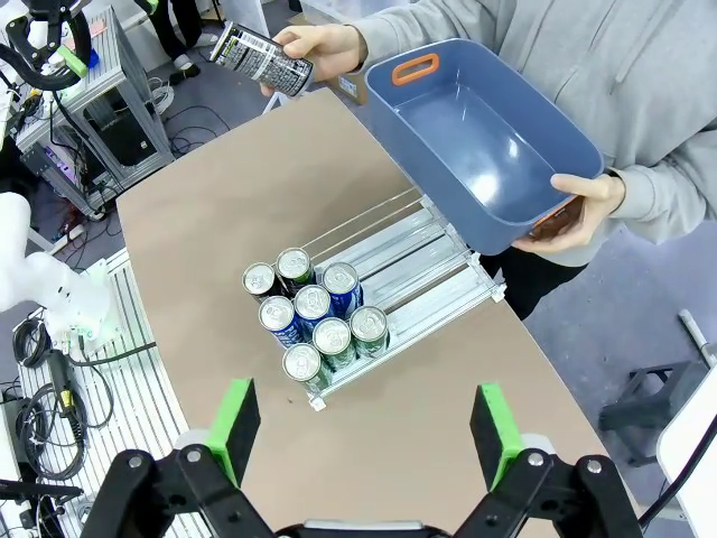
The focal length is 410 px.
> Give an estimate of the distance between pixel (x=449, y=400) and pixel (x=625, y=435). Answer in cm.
132.4 cm
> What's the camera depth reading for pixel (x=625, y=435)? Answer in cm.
136.3 cm
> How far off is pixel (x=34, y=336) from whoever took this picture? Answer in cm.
85.1 cm
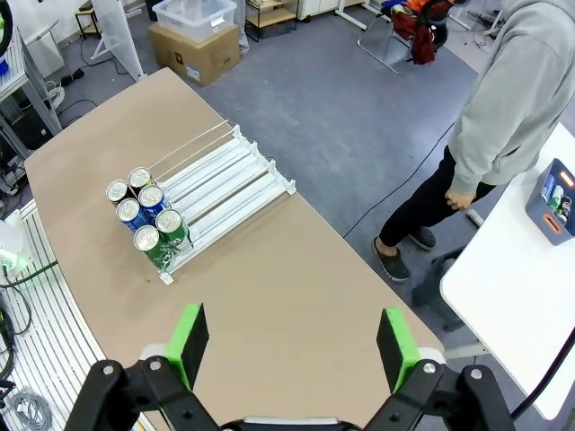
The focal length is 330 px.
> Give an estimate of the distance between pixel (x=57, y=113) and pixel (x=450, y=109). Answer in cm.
314.6 cm
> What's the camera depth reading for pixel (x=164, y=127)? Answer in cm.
86.1 cm
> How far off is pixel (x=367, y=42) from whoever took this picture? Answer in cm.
248.9 cm
